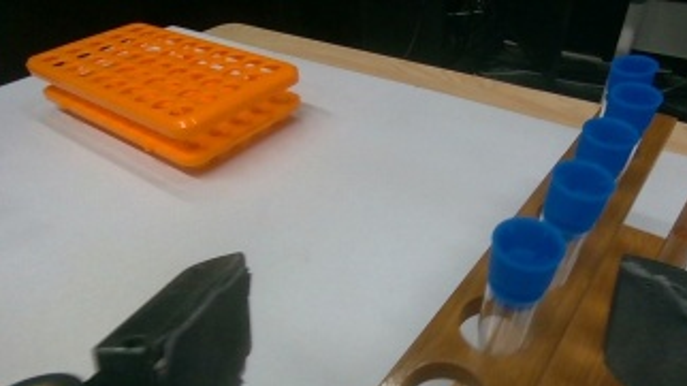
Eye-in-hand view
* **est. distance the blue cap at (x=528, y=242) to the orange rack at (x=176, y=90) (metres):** 0.34
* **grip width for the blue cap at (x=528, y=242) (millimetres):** 15
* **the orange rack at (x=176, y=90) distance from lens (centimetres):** 36
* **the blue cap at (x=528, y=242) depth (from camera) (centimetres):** 11
